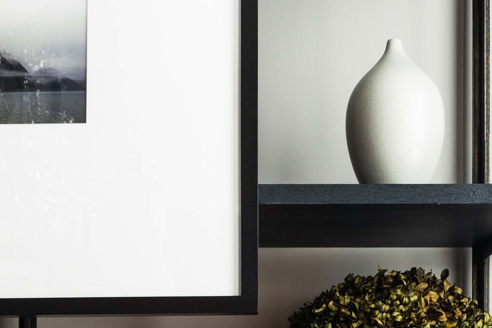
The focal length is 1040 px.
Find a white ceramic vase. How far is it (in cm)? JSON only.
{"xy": [395, 122], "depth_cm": 125.6}
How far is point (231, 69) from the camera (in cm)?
120.1
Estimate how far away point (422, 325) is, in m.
1.227
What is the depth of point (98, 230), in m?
1.189
